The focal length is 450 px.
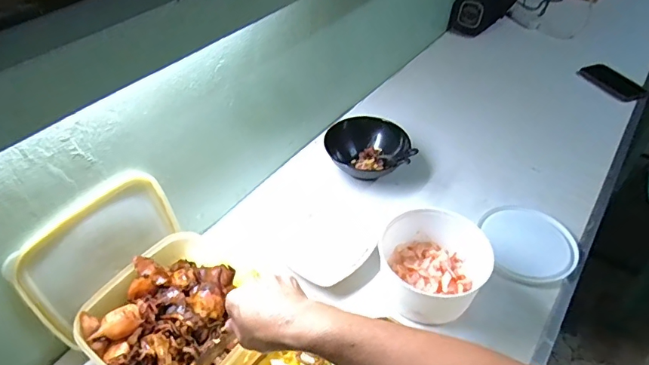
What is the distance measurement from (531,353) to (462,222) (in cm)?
20.7

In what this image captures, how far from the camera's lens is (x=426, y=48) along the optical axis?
135.8cm

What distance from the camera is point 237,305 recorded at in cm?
45.5

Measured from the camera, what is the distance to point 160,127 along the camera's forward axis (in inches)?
25.02

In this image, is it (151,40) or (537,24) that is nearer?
(151,40)

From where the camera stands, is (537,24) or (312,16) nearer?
(312,16)

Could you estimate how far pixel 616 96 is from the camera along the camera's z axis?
3.657ft

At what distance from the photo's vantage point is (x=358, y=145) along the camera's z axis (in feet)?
3.00

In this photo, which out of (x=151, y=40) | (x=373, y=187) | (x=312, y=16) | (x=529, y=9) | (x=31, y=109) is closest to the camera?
(x=31, y=109)

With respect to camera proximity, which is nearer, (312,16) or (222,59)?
(222,59)

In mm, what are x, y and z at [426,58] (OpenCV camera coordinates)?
(303, -368, 1345)

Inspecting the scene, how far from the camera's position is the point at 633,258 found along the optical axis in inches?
58.96

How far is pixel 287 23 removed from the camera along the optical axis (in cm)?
76.1

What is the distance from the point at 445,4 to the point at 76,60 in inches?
49.59

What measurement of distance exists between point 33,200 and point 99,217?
0.10 m

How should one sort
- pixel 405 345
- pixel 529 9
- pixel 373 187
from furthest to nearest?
pixel 529 9 → pixel 373 187 → pixel 405 345

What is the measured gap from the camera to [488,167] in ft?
3.03

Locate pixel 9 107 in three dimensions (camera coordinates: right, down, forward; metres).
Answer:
(-0.184, -0.044, 0.265)

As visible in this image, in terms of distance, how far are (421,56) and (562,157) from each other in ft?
1.71

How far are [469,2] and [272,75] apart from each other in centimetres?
84.1

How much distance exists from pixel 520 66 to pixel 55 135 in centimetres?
119.3

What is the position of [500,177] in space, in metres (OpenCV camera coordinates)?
(0.353, -0.010, 0.907)

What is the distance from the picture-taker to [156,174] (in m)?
0.67
